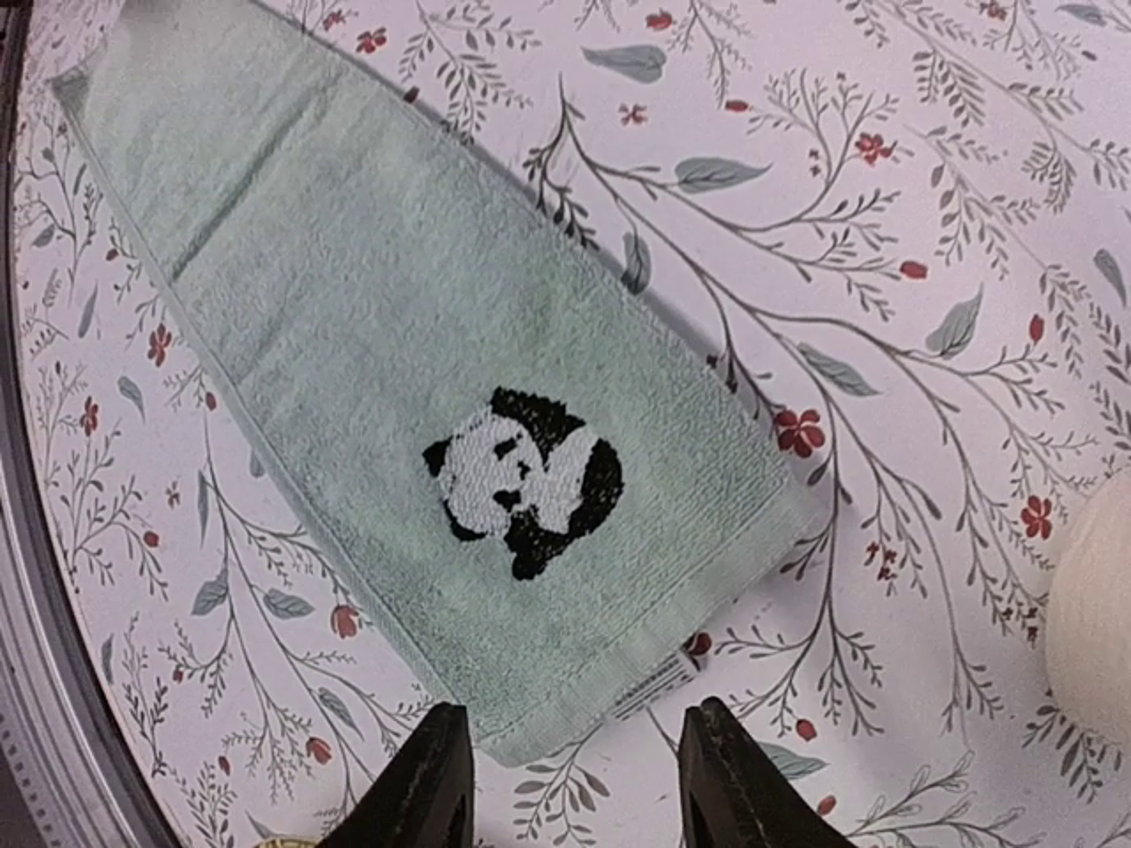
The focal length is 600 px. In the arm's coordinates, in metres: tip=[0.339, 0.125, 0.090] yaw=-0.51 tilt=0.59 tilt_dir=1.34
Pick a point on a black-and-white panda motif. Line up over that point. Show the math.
Black-and-white panda motif: at (527, 477)
Spot straight below the gripper: (623, 629)
Offset right in the picture ≈ -0.030 m
Offset up in the picture ≈ 0.046 m
Picture right, in the arm's axes = (cos(yaw), sin(yaw)) = (cos(-0.51), sin(-0.51)) = (0.873, -0.488)
Picture up, in the arm's axes = (-sin(yaw), cos(yaw)) = (0.488, 0.873)
Move = offset right × picture right + offset up × picture up = -0.030 × (0.873, -0.488) + 0.046 × (0.488, 0.873) = (-0.004, 0.055) m
Goal = tip + move = (0.339, 0.125) + (-0.004, 0.055) = (0.335, 0.180) m
Length of the move = √((-0.004)² + 0.055²) = 0.055 m
Lined up to begin with (within 0.02 m)? 0.055 ≥ 0.02, so no
